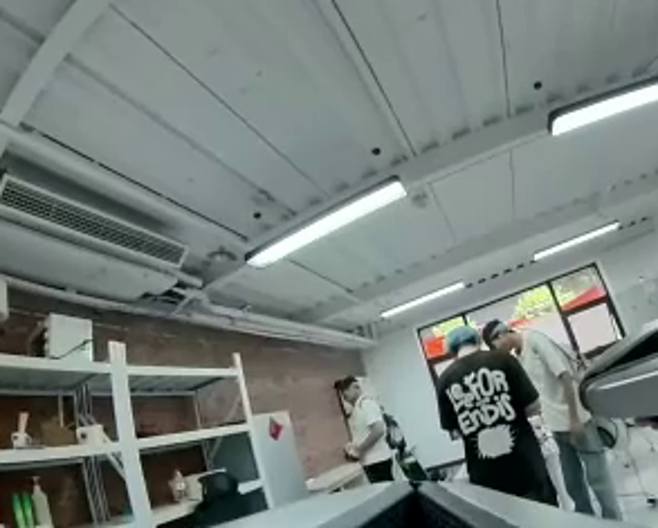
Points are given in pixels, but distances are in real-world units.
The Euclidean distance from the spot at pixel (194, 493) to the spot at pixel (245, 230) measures 6 ft.
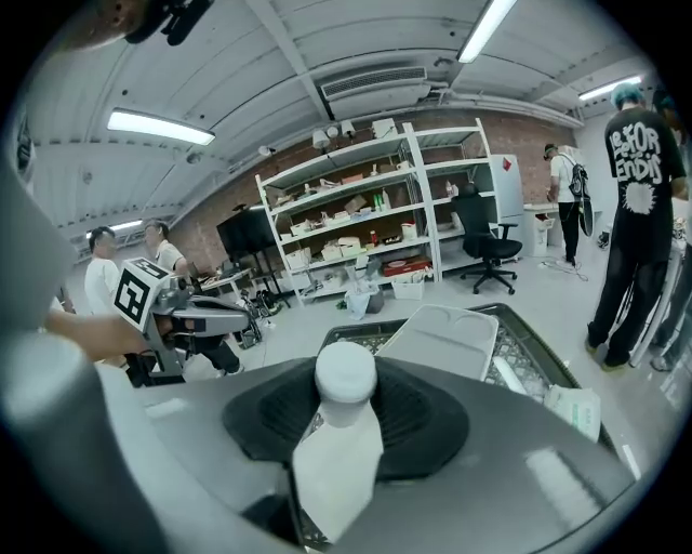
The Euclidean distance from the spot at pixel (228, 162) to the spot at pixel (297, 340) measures 11 ft.
